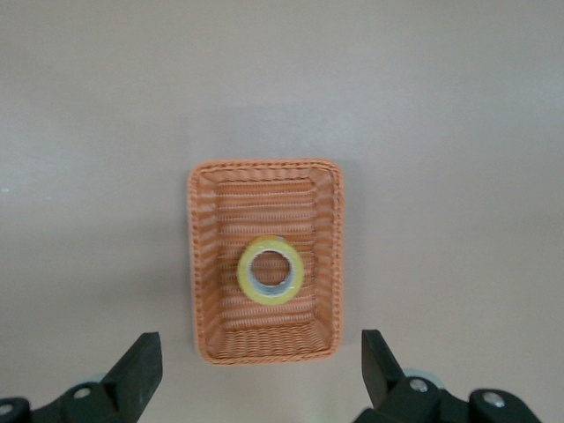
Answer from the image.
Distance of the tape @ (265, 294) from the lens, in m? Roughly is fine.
Roughly 0.58 meters.
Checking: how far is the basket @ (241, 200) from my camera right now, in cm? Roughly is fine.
Roughly 59 centimeters.
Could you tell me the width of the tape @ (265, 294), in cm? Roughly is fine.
Roughly 11 centimeters.
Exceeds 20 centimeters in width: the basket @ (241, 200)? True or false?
True.
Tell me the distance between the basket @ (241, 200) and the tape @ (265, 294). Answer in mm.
Roughly 166 millimeters.
